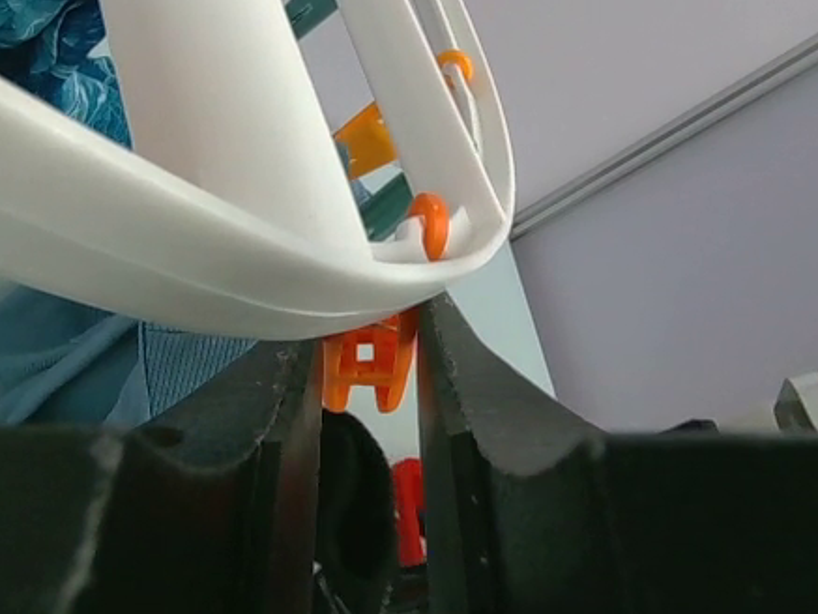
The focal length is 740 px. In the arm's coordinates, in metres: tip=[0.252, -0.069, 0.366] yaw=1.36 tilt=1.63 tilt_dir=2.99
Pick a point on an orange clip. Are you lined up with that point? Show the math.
Orange clip: at (388, 337)
Where the gripper would land if it went straight down: (360, 290)
Offset right in the picture ≈ -0.016 m (measured in the arm's xy plane; from this camera angle, the point appears right of the landing spot)
Offset up in the picture ≈ -0.028 m
Picture right, in the arm's axes = (cos(yaw), sin(yaw)) = (cos(1.36), sin(1.36)) = (0.209, 0.978)
Picture up, in the arm's axes = (-sin(yaw), cos(yaw)) = (-0.978, 0.209)
Move = offset right · picture right + offset up · picture up = -0.016 · (0.209, 0.978) + (-0.028) · (-0.978, 0.209) = (0.024, -0.021) m
New position = tip + move = (0.252, -0.069) + (0.024, -0.021) = (0.276, -0.090) m
Length of the move = √(0.024² + (-0.021)²) = 0.032 m
Lined up (within 0.02 m)? 0.032 ≥ 0.02, so no
